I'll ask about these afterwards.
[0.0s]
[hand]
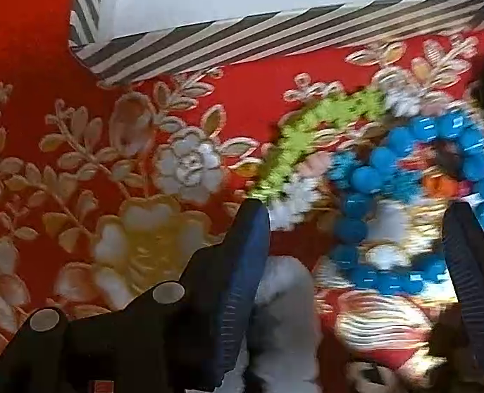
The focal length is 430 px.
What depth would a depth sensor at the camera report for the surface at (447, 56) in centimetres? 15.2 cm
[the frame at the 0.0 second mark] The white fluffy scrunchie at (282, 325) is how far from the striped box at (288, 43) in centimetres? 9.4 cm
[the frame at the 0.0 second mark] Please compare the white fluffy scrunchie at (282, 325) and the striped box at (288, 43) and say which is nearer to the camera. The white fluffy scrunchie
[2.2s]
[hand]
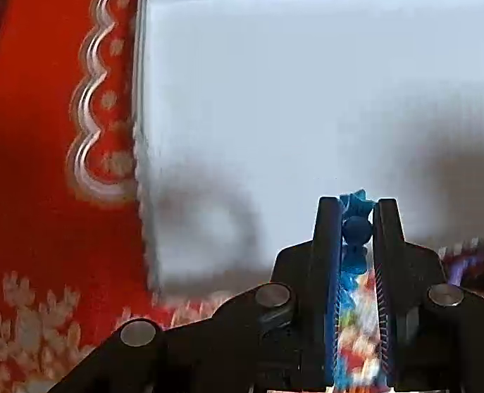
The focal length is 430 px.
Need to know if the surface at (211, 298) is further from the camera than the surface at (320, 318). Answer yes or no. Yes
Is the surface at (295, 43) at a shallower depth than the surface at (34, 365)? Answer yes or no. No
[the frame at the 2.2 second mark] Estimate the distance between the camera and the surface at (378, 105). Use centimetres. 28.5 cm
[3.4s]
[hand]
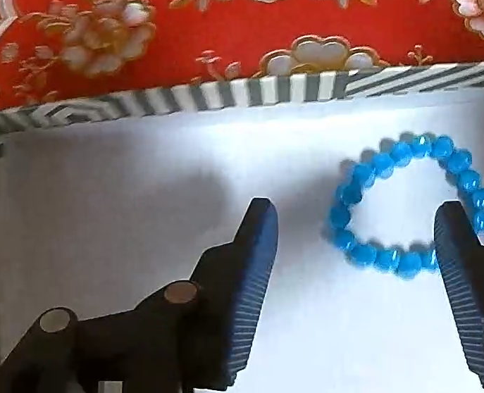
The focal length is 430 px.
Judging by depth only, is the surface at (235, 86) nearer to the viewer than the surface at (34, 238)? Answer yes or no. Yes
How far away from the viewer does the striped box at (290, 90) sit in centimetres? 14.7 cm
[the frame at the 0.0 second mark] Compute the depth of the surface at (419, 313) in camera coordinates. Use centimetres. 14.5 cm
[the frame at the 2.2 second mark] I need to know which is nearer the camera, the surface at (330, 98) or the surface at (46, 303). The surface at (46, 303)
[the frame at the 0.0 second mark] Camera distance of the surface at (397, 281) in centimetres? 14.3 cm
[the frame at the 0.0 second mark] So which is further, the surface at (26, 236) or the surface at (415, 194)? The surface at (26, 236)
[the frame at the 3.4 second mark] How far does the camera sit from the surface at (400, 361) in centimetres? 15.2 cm
